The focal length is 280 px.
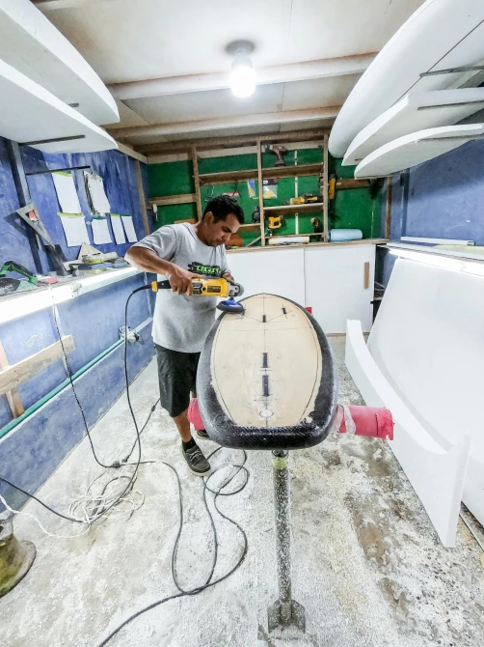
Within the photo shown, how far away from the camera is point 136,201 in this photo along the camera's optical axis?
3.72 m

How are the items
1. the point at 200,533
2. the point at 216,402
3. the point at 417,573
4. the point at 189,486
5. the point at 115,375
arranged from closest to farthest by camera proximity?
the point at 216,402, the point at 417,573, the point at 200,533, the point at 189,486, the point at 115,375

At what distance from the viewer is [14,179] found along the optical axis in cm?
187

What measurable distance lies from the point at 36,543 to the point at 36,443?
525mm

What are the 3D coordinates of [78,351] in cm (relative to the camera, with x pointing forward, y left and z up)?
(228, 129, -22)

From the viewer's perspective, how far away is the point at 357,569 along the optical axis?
47.7 inches

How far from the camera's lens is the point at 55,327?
2.06 meters

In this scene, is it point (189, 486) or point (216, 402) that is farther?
point (189, 486)

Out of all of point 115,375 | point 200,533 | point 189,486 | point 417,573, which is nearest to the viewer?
point 417,573

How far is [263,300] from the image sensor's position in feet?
6.50

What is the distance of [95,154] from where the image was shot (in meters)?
2.87

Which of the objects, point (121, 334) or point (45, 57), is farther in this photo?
point (121, 334)

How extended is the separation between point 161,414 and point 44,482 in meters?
0.85

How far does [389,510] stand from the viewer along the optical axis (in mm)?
1440

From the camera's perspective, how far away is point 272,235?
13.3 ft

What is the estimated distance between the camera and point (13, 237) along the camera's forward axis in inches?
72.6

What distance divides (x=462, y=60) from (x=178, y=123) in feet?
8.71

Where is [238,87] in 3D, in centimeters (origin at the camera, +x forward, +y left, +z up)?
(211, 2, 178)

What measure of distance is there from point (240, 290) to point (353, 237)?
2485 millimetres

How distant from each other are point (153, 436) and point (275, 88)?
319 cm

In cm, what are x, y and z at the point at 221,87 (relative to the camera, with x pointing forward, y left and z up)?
(230, 17, 194)

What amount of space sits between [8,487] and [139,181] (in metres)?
3.54
